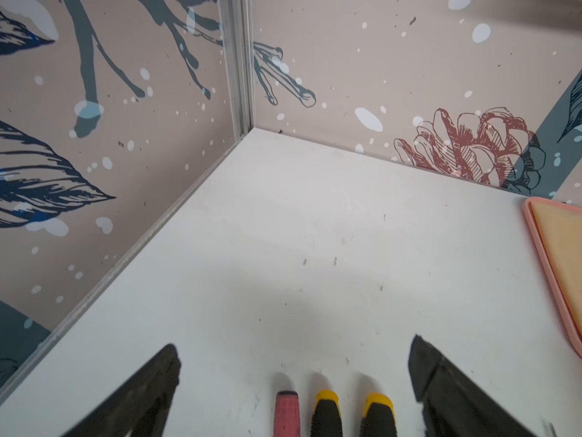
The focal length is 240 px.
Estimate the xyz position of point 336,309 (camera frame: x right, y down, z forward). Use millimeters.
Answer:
(51, 97, 279)

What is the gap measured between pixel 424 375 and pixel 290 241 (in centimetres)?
25.7

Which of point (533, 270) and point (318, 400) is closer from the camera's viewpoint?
point (318, 400)

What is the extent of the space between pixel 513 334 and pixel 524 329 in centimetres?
1.8

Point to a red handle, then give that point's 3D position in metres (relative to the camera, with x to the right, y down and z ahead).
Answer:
[287,412], at (-0.003, 0.147, 0.200)

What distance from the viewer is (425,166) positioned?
1.660 feet

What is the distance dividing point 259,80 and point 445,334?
1.699 ft

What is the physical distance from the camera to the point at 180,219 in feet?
1.15

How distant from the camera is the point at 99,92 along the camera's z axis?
0.28 metres

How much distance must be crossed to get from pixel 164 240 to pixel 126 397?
28.7cm

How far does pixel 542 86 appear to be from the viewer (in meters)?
0.38

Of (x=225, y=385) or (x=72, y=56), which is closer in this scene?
(x=225, y=385)

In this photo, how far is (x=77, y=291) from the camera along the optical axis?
0.32m

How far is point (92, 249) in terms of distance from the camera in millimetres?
324

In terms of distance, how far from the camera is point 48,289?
0.937 feet

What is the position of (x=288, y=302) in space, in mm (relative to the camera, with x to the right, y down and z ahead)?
(-3, 89, 281)

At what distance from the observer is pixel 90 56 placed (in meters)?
0.26
